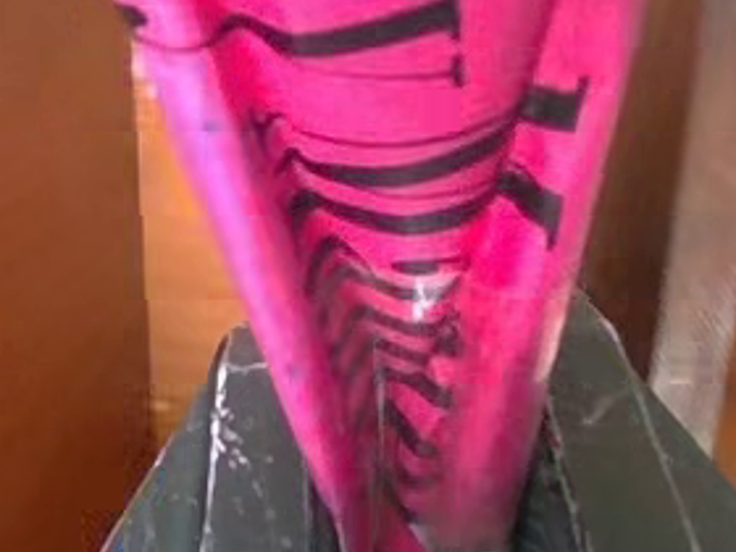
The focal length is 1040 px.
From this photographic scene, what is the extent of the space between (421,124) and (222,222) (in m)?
0.012

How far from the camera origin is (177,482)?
0.068 meters

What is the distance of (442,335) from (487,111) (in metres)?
0.013

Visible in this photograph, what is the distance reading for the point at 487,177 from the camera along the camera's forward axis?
56 millimetres

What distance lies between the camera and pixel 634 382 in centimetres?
7.7

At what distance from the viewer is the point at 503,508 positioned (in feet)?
0.221

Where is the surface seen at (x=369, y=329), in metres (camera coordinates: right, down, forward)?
(0.000, 0.003, 0.059)

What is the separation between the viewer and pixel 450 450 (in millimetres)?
63

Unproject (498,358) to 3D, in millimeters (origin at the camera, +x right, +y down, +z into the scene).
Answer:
(7, 5, 60)

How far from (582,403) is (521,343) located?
16mm

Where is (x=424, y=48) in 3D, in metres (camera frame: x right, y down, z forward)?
(0.003, -0.011, 0.052)

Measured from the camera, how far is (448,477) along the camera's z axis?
0.064 metres

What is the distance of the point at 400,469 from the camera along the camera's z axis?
0.065 m

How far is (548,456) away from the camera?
0.228 ft

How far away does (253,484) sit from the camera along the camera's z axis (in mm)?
67
